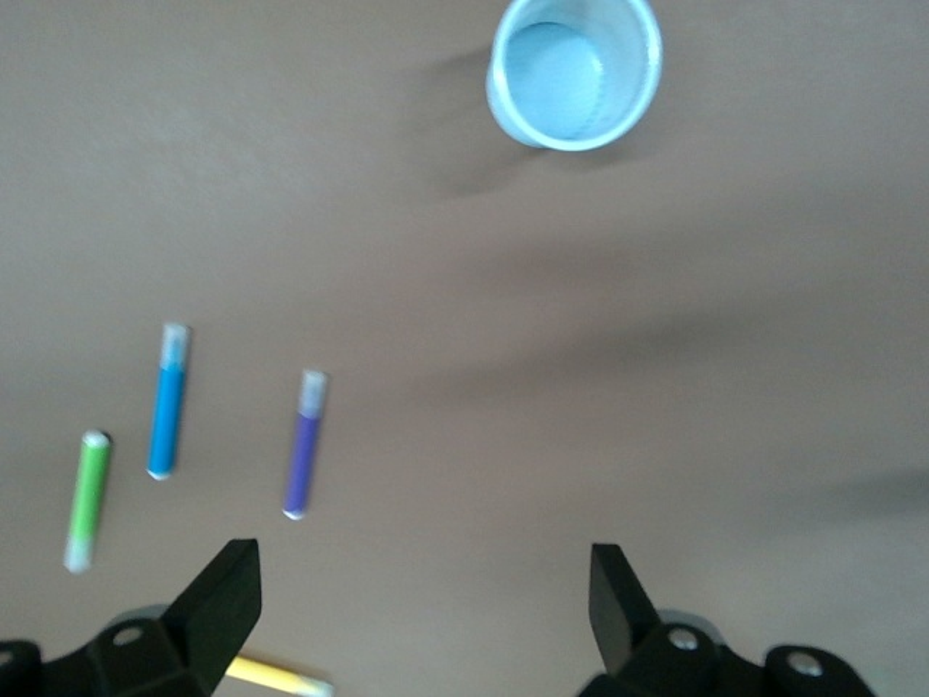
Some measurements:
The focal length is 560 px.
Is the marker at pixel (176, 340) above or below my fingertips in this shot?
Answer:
Above.
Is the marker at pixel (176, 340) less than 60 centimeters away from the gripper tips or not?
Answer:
Yes.
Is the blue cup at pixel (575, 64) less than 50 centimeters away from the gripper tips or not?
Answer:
Yes.
